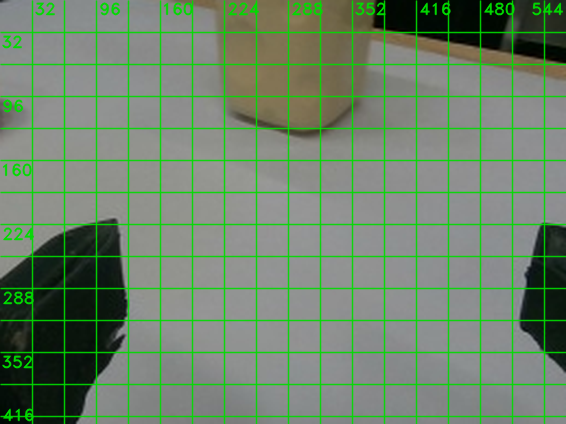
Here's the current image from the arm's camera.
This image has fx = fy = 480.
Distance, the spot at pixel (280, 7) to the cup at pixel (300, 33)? ~0.017 metres
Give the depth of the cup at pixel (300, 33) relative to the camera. ~0.266 metres
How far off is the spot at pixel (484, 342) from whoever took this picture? ~0.186 metres
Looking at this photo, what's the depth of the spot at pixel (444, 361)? ~0.178 metres
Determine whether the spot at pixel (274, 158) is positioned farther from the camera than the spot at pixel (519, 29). no
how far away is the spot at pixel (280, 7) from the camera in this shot ~0.262 metres
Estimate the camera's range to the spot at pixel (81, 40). ~0.460 metres
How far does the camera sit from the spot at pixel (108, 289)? ~0.082 metres
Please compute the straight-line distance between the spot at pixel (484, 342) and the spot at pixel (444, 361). ~0.020 metres
